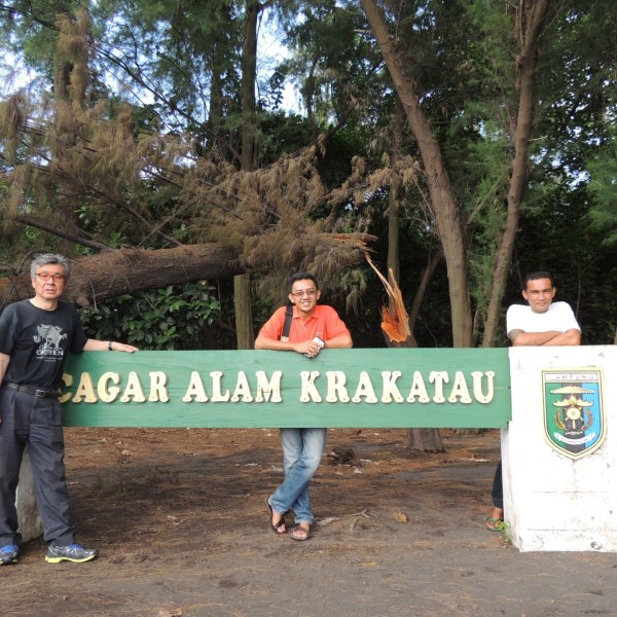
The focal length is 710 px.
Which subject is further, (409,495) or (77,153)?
(77,153)

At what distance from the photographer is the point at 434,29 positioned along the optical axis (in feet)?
38.4

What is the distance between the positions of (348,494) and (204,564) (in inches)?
79.0

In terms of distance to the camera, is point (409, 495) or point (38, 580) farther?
point (409, 495)

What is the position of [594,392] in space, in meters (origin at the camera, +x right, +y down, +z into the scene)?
(1.73, 0.51, 4.28)

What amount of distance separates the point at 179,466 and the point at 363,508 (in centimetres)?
275

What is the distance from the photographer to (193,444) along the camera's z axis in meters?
9.19

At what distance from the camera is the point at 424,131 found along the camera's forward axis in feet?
32.5

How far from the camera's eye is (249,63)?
12.0 meters

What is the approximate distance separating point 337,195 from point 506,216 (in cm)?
274

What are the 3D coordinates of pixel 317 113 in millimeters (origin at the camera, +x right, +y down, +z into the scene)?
(162, -3621, 13180)

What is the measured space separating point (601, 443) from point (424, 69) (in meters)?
9.17

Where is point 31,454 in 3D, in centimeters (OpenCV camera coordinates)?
(-168, 88, 429)

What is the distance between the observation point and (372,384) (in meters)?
4.52

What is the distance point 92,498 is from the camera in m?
5.71

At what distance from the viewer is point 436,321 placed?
50.1 feet

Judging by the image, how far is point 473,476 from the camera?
6762 mm

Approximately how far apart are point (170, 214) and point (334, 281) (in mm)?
2836

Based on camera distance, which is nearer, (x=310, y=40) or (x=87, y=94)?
(x=87, y=94)

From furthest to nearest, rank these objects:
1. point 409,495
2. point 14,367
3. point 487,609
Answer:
point 409,495 > point 14,367 > point 487,609

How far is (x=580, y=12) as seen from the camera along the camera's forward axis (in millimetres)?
9547

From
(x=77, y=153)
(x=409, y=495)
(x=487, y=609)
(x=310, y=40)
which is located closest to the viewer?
(x=487, y=609)

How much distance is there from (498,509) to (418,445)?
3.65 meters
